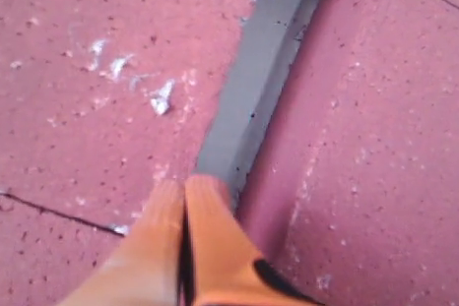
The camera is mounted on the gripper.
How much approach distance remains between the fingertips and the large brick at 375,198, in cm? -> Something like 4.2 cm.
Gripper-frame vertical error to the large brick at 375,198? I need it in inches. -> It's 0.9 in down in the gripper's frame.
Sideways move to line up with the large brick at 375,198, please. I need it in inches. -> That's 2.5 in to the right.
